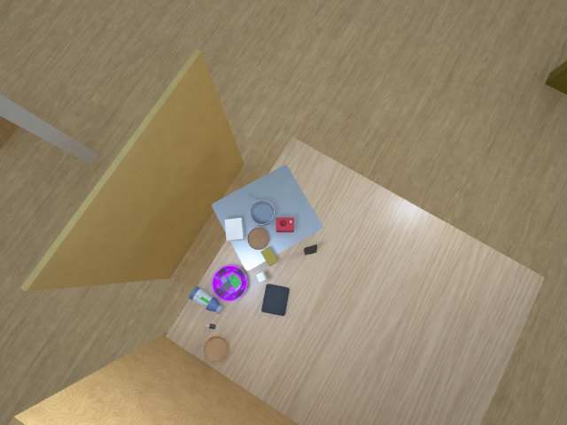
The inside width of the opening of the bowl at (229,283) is 11.2 cm.
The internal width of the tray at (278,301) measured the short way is 7.7 cm.
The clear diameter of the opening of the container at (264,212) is 8.4 cm.
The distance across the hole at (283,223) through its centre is 2.3 cm.
